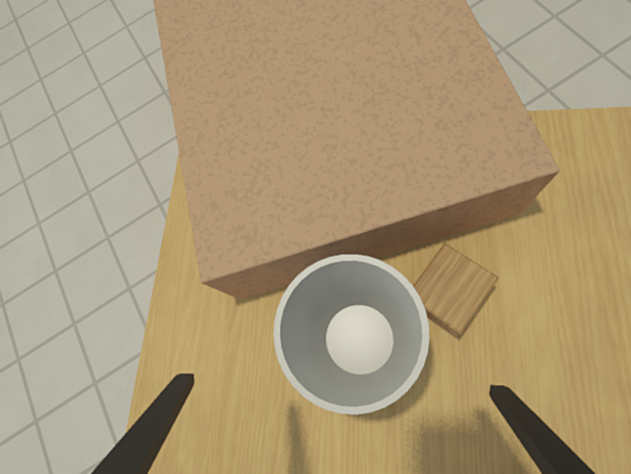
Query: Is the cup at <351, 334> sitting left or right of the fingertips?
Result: Right
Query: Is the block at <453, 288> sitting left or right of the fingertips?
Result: Right
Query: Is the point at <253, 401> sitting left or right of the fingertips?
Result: Left
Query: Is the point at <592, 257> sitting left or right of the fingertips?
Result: Right
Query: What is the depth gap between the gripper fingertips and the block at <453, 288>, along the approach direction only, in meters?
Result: Approximately 0.115 meters
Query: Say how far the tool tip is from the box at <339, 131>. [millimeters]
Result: Approximately 160 millimeters
